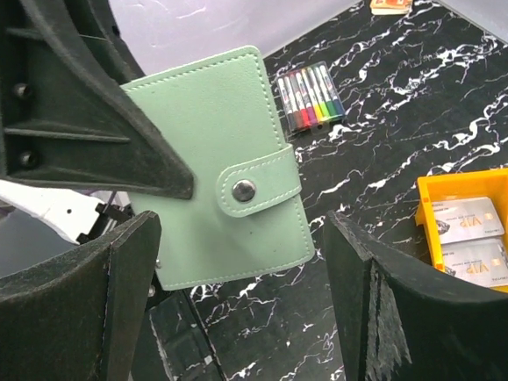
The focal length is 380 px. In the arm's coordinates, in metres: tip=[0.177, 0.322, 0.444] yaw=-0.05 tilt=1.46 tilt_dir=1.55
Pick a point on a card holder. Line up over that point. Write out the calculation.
Card holder: pixel (236, 233)
Going straight down, the gripper lands at: (262, 253)
Error right in the image ≈ -0.011 m
Error up in the image ≈ 0.007 m
Image right, in the arm's axes = (cos(yaw), sin(yaw)) = (cos(-0.05), sin(-0.05)) = (0.999, -0.050)
Image up, in the arm's axes = (-sin(yaw), cos(yaw)) = (0.050, 0.999)
Move = error right · image right + error up · image up = -0.011 · (0.999, -0.050) + 0.007 · (0.050, 0.999) = (-0.011, 0.008) m
Target = tip + move = (0.177, 0.322) + (-0.011, 0.008) = (0.166, 0.330) m
Length of the move = √((-0.011)² + 0.008²) = 0.014 m
Lined up before the move (within 0.02 m)? 0.014 < 0.02, so yes
